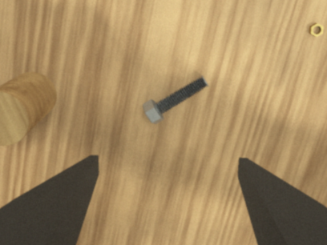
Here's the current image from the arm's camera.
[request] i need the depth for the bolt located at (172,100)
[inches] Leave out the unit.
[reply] 11.8
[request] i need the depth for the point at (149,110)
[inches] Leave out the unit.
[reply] 11.7
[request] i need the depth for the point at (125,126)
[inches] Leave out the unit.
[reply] 12.7
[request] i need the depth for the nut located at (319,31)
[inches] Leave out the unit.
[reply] 11.3
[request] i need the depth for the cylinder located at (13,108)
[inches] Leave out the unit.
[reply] 9.7
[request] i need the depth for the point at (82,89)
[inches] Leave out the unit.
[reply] 12.2
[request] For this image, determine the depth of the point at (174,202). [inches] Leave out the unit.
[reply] 13.7
